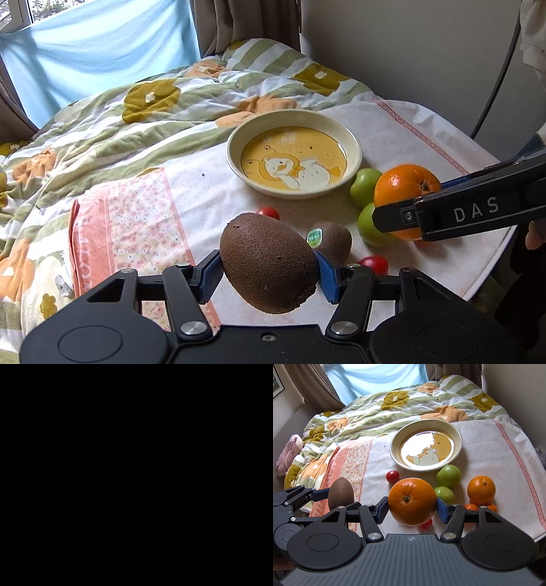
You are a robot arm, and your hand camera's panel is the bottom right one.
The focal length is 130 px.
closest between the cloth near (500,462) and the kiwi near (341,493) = kiwi
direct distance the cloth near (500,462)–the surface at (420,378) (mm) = 1436
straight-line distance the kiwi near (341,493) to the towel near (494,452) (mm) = 373
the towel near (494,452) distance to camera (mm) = 300
